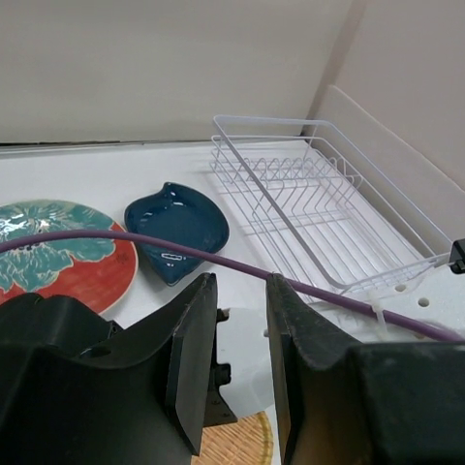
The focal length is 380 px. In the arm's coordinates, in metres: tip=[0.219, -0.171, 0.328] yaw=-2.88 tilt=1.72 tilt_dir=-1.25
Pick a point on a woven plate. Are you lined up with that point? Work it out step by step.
Woven plate: at (242, 443)
Spot straight below the gripper: below the picture
Offset right in the picture ≈ 0.098 m
Offset up in the picture ≈ 0.054 m
Picture right, in the arm's axes = (cos(yaw), sin(yaw)) = (cos(-2.88), sin(-2.88)) = (-0.966, -0.259)
Picture up, in the arm's axes = (-sin(yaw), cos(yaw)) = (0.259, -0.966)
Move = offset right × picture right + offset up × picture up = 0.098 × (-0.966, -0.259) + 0.054 × (0.259, -0.966) = (-0.081, -0.078) m
Goal = tip + move = (0.219, -0.171) + (-0.081, -0.078) = (0.138, -0.249) m
Length of the move = √((-0.081)² + (-0.078)²) = 0.112 m
Lined up (within 0.02 m)? 0.112 ≥ 0.02, so no
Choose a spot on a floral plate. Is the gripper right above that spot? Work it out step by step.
Floral plate: at (91, 270)
Spot straight below the gripper: below the picture
Offset right in the picture ≈ -0.116 m
Offset up in the picture ≈ 0.236 m
Picture right, in the arm's axes = (cos(yaw), sin(yaw)) = (cos(-2.88), sin(-2.88)) = (-0.966, -0.259)
Picture up, in the arm's axes = (-sin(yaw), cos(yaw)) = (0.259, -0.966)
Move = offset right × picture right + offset up × picture up = -0.116 × (-0.966, -0.259) + 0.236 × (0.259, -0.966) = (0.173, -0.198) m
Goal = tip + move = (0.219, -0.171) + (0.173, -0.198) = (0.392, -0.369) m
Length of the move = √(0.173² + (-0.198)²) = 0.263 m
Lined up (within 0.02 m)? 0.263 ≥ 0.02, so no
